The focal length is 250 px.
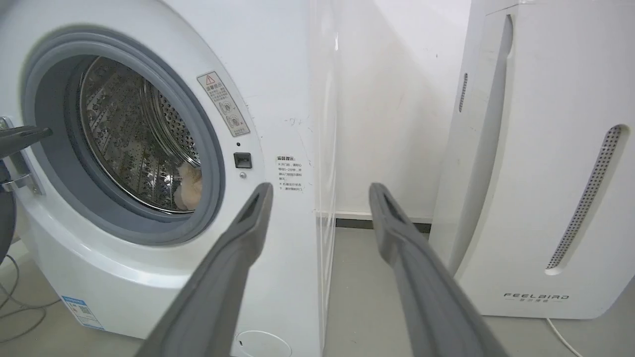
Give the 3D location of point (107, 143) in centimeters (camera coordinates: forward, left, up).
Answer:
(58.9, 51.8, 7.9)

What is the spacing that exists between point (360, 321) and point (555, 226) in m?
0.47

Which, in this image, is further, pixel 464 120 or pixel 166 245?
pixel 464 120

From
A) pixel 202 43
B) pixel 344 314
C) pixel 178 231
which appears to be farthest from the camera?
pixel 344 314

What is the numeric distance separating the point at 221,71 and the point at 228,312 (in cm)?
28.4

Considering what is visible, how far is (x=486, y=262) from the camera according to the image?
20.15 inches

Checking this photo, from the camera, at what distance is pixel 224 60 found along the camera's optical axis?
0.26 metres

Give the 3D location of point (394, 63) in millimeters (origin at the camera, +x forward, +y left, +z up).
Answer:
(705, -223, 325)

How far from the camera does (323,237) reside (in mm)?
409

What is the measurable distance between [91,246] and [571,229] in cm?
92.4

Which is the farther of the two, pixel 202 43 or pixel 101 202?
pixel 101 202

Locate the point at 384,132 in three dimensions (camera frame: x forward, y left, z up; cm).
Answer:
(79.2, -21.9, 14.1)

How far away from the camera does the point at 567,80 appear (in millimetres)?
346

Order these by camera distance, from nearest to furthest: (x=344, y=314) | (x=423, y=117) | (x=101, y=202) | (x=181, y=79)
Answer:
(x=181, y=79), (x=101, y=202), (x=344, y=314), (x=423, y=117)

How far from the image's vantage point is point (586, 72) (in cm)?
33.6

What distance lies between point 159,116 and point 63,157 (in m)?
0.36

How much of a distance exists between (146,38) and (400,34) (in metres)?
0.63

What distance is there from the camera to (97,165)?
0.48 meters

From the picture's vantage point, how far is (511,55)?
36.6 cm

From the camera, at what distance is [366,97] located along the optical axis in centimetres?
75.8

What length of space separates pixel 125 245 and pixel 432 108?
0.83 meters

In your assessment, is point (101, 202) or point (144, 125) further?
point (144, 125)

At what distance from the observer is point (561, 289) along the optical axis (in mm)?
522
